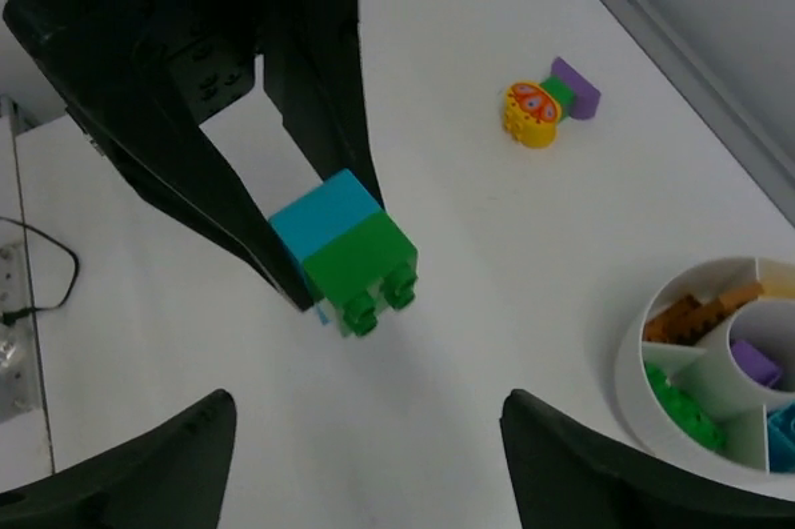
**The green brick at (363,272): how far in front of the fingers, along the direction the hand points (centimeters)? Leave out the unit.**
3.8

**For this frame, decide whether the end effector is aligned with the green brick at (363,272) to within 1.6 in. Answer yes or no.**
yes

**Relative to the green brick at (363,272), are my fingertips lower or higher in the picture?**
lower

